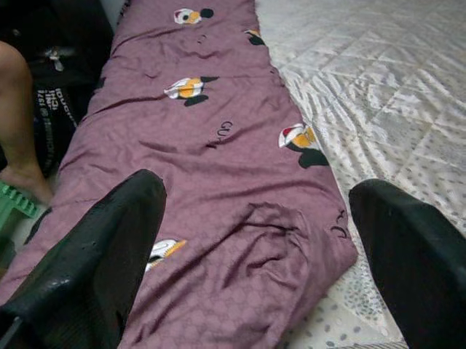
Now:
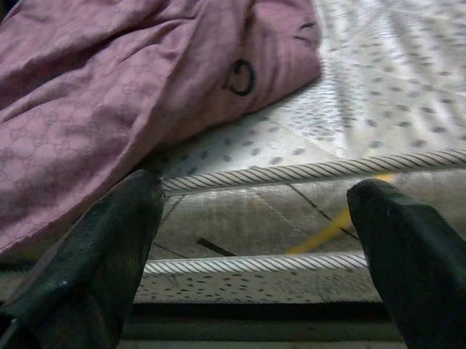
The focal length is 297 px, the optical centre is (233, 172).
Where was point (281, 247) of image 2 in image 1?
out of view
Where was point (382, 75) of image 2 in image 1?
hidden
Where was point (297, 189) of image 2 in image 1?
out of view
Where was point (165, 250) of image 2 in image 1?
out of view
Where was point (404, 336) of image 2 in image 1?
on the gripper
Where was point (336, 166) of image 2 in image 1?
[384, 344]
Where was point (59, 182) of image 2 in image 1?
out of view
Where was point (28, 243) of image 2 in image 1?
out of view
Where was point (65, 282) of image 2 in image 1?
on the gripper
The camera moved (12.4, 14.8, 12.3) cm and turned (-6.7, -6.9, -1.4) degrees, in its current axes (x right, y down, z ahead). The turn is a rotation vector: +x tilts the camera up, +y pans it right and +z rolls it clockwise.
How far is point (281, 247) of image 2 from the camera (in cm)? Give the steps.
Match in image 1: out of view, so can't triangulate
Estimated depth ≈ 20.0 cm
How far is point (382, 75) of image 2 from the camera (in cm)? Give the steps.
Match in image 1: hidden, so can't triangulate
Estimated depth ≈ 22.5 cm
